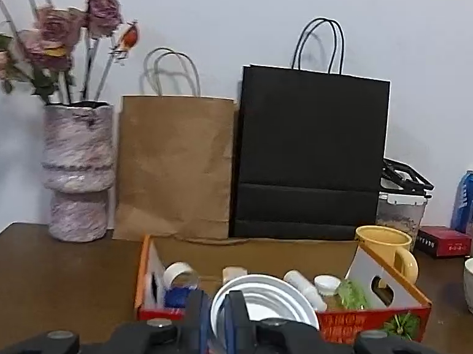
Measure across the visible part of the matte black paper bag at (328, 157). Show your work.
Actual size ≈ 26.8 cm
Edges: (233, 150), (382, 162)
Size in pixels = √((382 - 233)² + (162 - 150)²) = 149 px
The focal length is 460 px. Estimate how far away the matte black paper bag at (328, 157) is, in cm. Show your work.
Distance = focal length × actual size / size in pixels = 460 × 26.8 / 149 = 82.7 cm
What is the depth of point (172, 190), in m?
0.82
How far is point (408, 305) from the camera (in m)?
0.53
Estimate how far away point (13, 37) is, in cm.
72.4
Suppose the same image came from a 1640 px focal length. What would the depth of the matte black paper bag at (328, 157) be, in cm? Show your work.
Distance = focal length × actual size / size in pixels = 1640 × 26.8 / 149 = 295.0 cm
